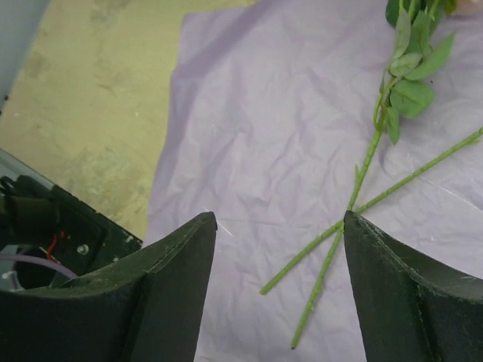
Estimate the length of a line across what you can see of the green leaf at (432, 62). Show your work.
Actual size ≈ 4.2 cm
Opposite edges: (414, 80), (452, 43)
Size in pixels = sqrt((452 - 414)^2 + (80 - 43)^2) = 53 px
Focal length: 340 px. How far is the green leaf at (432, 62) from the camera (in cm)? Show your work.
Depth = focal length * actual size / size in pixels = 340 * 4.2 / 53 = 26.9 cm
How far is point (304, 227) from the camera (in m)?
0.349
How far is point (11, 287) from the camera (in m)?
0.480
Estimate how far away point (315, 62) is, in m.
0.374
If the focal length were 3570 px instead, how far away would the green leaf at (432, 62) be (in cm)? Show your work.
Depth = focal length * actual size / size in pixels = 3570 * 4.2 / 53 = 282.9 cm
